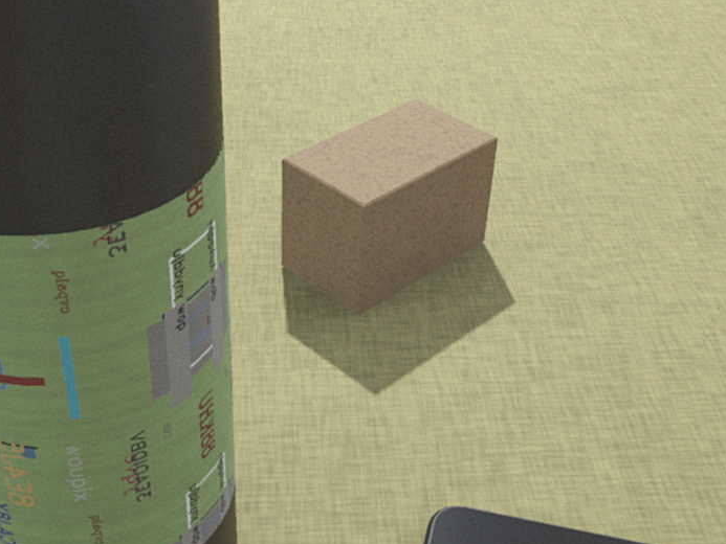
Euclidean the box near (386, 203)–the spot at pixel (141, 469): 7.2 in.
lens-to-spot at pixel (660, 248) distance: 19.0 in.
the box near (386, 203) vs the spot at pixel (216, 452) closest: The spot at pixel (216, 452).
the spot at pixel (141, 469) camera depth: 10.1 in.
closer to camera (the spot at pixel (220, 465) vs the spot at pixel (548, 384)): The spot at pixel (220, 465).
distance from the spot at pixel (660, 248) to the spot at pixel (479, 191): 3.5 in.
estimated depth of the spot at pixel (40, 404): 9.3 in.
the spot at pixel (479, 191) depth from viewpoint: 18.0 in.
